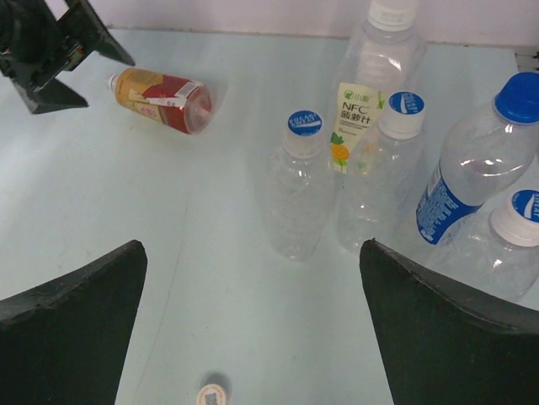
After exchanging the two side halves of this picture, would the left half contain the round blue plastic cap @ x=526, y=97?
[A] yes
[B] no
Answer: A
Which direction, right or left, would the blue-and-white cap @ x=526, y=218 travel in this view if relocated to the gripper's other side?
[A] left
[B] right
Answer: A
